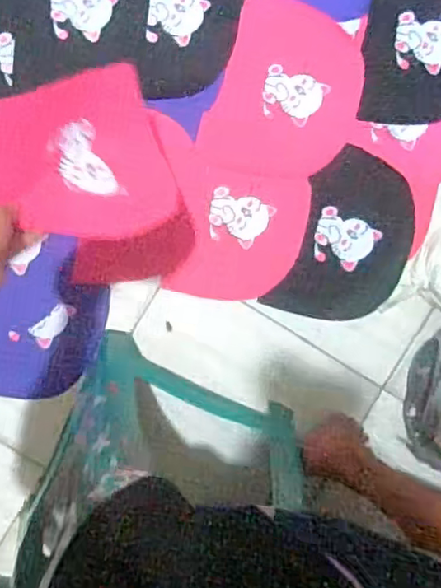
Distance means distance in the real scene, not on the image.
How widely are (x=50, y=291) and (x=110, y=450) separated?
0.41 meters

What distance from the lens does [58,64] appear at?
0.92 metres

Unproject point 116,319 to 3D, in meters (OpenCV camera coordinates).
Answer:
(-0.169, 0.041, 0.971)

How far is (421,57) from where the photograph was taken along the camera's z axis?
990 mm

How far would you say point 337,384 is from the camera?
104.8cm

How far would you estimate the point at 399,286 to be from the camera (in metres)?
1.02

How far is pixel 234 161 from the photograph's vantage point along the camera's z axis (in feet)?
3.19

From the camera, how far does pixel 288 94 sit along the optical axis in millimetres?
971

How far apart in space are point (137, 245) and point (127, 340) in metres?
0.15

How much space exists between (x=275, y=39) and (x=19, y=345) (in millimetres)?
648

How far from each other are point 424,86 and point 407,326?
0.39 meters

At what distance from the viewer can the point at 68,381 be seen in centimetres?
98.0

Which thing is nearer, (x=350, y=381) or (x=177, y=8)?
(x=177, y=8)

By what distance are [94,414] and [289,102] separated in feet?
1.91

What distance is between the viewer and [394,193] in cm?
100.6

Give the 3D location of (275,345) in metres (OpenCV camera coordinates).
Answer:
(0.089, 0.083, 1.033)

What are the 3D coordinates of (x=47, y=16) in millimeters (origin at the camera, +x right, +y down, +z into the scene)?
(-275, -443, 904)

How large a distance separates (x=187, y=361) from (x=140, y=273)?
0.549ft

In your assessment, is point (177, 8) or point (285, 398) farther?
point (285, 398)

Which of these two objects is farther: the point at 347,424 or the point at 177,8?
the point at 347,424

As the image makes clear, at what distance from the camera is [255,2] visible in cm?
94.2
